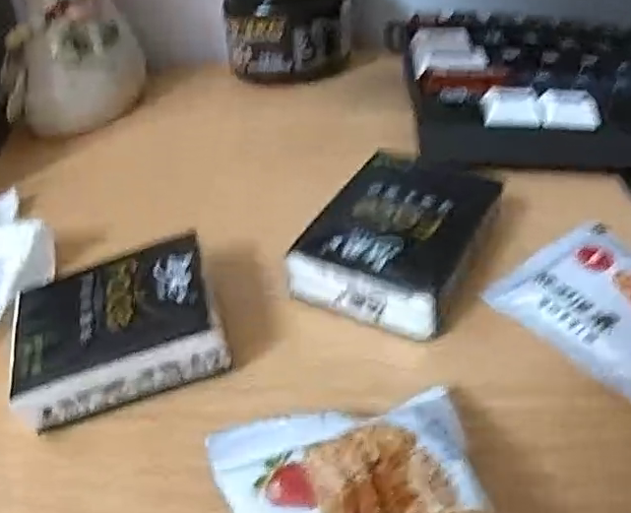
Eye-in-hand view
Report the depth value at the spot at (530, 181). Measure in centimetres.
I'd say 22.9 centimetres.
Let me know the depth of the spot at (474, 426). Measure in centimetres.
I'd estimate 14.7 centimetres.
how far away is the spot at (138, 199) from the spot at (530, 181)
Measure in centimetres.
Somewhere around 15.7 centimetres.
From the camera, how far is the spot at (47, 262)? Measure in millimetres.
Approximately 212 millimetres.
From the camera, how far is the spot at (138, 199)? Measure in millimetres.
I'd say 246 millimetres.
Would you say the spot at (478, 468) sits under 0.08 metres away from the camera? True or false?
false
